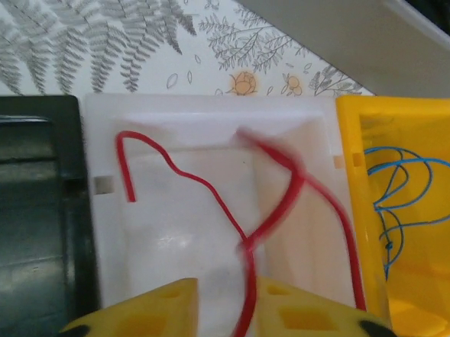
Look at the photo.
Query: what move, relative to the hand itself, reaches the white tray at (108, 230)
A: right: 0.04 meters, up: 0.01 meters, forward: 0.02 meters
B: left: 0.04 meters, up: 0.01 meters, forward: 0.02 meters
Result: B
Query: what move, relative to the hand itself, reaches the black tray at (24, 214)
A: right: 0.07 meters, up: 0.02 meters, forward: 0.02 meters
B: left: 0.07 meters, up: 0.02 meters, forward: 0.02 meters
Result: B
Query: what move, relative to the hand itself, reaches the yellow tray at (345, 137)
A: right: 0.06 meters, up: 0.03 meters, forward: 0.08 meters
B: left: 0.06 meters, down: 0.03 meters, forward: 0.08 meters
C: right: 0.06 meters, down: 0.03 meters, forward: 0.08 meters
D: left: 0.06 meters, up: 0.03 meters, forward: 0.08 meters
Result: A
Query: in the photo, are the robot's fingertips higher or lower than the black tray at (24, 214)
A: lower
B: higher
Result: A
